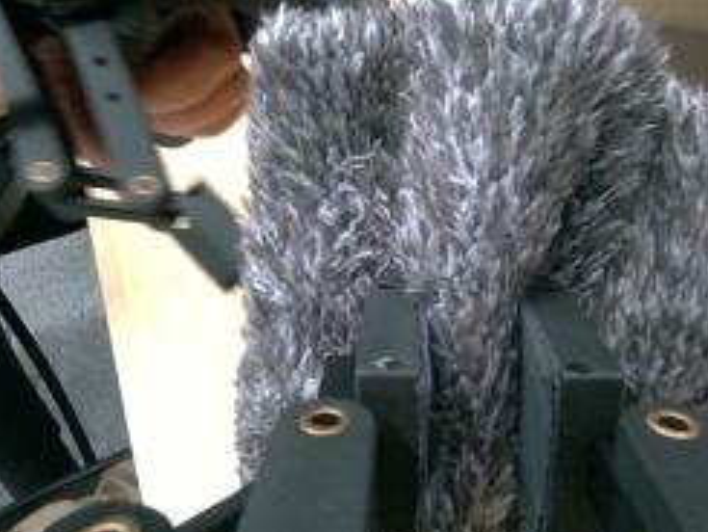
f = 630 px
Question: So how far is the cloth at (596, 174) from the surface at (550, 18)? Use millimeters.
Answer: Roughly 22 mm in a straight line.

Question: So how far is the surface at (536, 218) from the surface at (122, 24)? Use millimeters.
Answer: Roughly 138 mm in a straight line.

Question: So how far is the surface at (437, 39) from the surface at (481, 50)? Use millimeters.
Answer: Roughly 6 mm in a straight line.

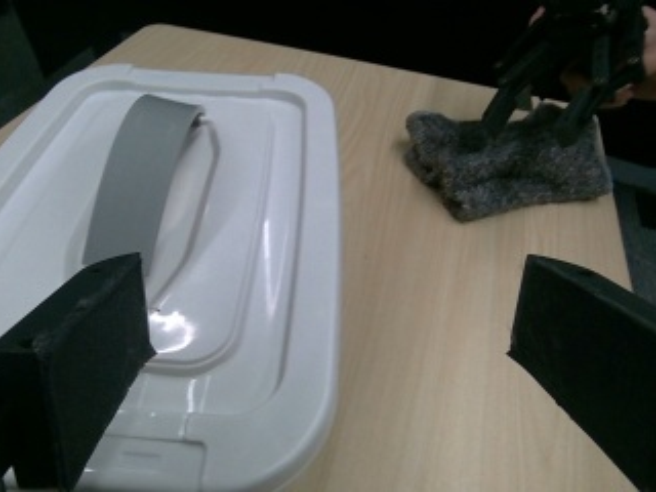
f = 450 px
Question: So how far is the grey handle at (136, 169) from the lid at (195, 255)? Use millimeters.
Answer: Roughly 40 mm in a straight line.

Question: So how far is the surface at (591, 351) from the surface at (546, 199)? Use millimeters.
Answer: Roughly 375 mm in a straight line.

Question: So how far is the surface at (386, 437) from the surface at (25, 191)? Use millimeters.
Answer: Roughly 238 mm in a straight line.

